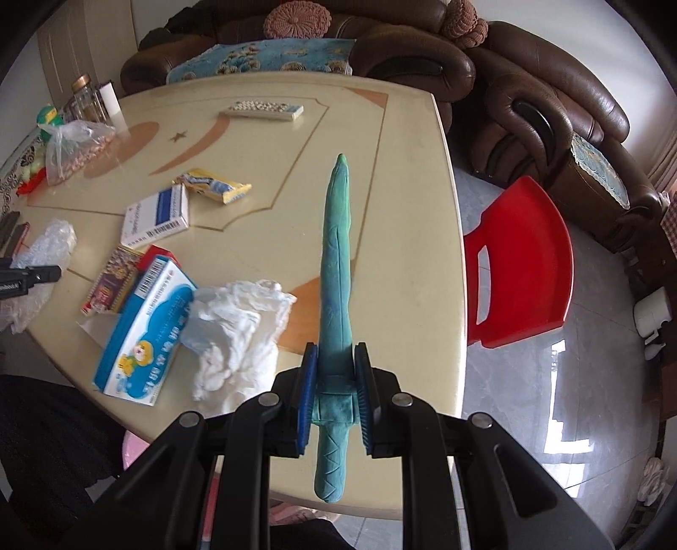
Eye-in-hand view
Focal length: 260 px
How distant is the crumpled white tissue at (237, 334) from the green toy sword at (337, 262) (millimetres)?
approximately 92mm
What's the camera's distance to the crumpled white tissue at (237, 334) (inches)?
approximately 6.7in
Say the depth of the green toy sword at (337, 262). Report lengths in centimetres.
approximately 12.9cm
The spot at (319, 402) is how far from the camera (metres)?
approximately 0.108m
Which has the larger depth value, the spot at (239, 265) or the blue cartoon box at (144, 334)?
the spot at (239, 265)
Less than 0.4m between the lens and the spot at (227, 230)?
yes
